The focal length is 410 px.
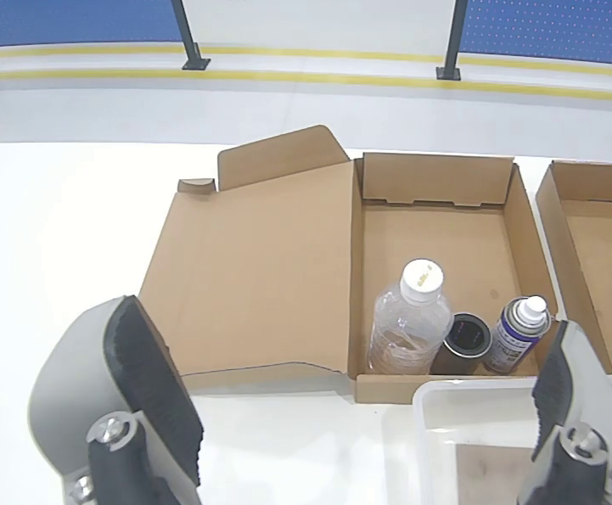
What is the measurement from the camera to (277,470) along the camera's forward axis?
1.244 ft

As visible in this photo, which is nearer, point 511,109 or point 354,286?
point 354,286

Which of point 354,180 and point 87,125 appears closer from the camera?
point 354,180

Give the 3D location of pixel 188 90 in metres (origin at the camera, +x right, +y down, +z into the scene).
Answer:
(-0.661, -0.910, 2.476)

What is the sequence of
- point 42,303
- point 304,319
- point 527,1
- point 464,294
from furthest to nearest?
point 527,1
point 42,303
point 464,294
point 304,319

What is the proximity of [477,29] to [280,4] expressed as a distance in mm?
1056

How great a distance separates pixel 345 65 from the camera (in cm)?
245.1

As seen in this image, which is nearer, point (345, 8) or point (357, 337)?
point (357, 337)

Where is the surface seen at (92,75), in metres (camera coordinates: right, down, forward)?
(-1.273, -1.049, 2.655)

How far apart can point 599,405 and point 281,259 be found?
0.422m

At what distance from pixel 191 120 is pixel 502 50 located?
68.45 inches

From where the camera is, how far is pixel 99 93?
2542 mm

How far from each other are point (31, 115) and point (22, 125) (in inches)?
3.75

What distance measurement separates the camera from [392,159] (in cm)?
55.0

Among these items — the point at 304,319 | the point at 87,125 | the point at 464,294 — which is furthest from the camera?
the point at 87,125

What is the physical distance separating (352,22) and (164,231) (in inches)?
84.61

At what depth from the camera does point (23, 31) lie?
8.731 ft

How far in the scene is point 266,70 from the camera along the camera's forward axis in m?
2.488

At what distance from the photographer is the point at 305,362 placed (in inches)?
14.39

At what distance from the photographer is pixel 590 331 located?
388 mm

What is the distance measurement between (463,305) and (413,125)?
1796mm

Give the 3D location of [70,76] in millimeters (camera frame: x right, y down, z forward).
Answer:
(-1424, -1058, 2694)

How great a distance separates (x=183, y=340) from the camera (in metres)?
0.471
